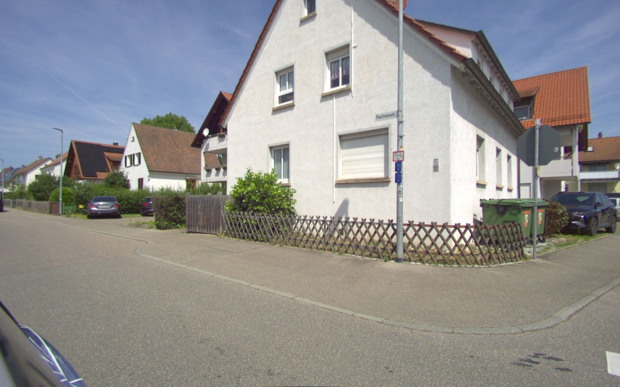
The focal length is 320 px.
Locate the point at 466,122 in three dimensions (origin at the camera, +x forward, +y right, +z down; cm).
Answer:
(874, 437, -186)

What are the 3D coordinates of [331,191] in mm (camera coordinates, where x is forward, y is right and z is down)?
(9997, 806, -39)

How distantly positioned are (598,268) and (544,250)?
1976 millimetres

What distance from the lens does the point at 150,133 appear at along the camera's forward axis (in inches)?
1424

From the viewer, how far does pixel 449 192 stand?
304 inches

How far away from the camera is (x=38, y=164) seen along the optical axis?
2975 inches

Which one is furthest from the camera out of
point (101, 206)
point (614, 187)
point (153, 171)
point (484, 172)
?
point (614, 187)

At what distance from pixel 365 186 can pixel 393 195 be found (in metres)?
0.89

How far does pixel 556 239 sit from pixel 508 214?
133 inches

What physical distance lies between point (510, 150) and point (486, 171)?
15.8 ft

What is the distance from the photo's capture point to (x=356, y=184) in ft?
30.9

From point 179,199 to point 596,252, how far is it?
13772 millimetres

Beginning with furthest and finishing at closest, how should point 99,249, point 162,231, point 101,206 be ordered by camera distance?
1. point 101,206
2. point 162,231
3. point 99,249

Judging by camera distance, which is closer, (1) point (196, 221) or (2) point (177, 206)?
(1) point (196, 221)

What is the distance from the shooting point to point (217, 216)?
424 inches

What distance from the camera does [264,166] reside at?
1210cm

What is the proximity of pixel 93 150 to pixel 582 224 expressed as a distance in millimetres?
56507

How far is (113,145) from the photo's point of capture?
172 feet

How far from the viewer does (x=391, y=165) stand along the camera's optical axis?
8703 mm

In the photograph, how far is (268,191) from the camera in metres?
9.87

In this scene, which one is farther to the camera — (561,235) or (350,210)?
(561,235)

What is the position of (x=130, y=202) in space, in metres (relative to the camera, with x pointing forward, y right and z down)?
(26.12, -14.15, 0.79)

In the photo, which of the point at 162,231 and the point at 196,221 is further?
the point at 162,231
